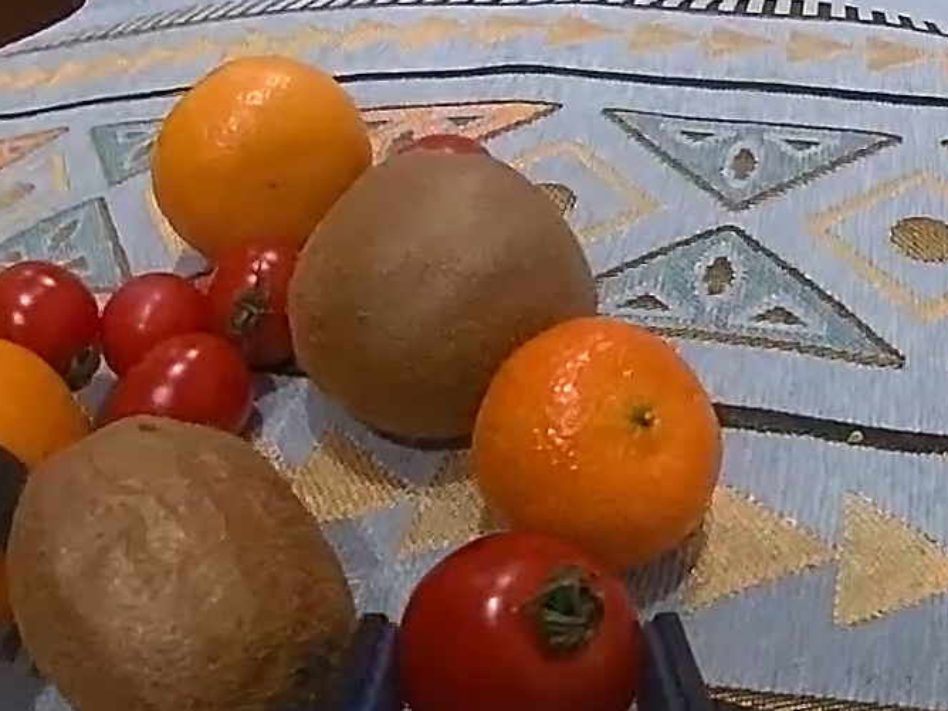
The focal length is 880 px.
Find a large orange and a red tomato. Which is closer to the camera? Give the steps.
Large orange: at (596, 430), depth ≈ 13.4 cm
Red tomato: at (517, 649), depth ≈ 11.1 cm
Compare the depths: 11.1 < 13.4
Closer: red tomato
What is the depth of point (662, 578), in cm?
15.1
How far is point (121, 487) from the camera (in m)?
0.12
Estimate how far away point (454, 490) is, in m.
0.17
